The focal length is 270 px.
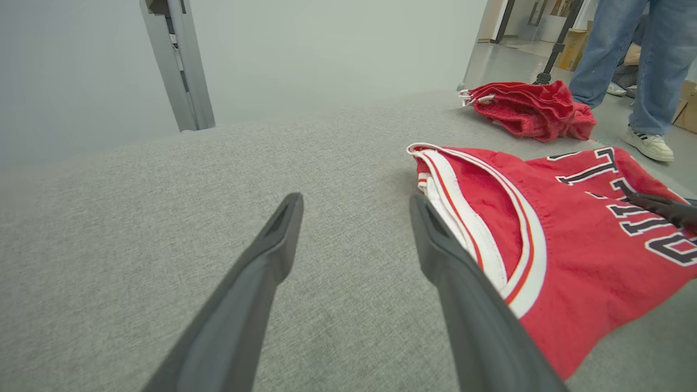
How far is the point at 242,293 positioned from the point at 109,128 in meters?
0.626

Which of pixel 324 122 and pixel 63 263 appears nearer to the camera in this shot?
pixel 63 263

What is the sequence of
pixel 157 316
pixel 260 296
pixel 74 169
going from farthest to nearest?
pixel 74 169 → pixel 157 316 → pixel 260 296

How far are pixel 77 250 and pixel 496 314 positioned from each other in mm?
239

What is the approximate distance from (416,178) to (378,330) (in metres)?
0.151

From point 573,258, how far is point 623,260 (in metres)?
0.034

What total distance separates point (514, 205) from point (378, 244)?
4.24 inches

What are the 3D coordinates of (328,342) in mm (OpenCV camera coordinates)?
(-12, 83, 138)

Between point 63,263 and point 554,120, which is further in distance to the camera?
point 554,120

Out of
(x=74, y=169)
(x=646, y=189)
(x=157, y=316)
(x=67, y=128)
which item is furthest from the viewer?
(x=67, y=128)

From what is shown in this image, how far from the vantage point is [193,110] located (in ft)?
1.869

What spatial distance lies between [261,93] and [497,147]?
52.8 cm

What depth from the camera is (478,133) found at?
0.366 m

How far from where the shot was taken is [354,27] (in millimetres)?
690

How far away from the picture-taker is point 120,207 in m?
0.199

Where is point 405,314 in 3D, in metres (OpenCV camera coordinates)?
(0.032, 0.076, 0.153)

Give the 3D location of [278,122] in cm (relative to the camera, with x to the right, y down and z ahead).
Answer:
(-9.9, -8.6, 36.3)

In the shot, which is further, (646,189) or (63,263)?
(646,189)

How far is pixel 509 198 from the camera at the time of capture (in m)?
0.210

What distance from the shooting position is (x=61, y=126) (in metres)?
0.444

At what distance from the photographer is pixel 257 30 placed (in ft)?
1.834

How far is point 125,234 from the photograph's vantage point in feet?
0.584

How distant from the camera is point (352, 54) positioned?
2.382 ft
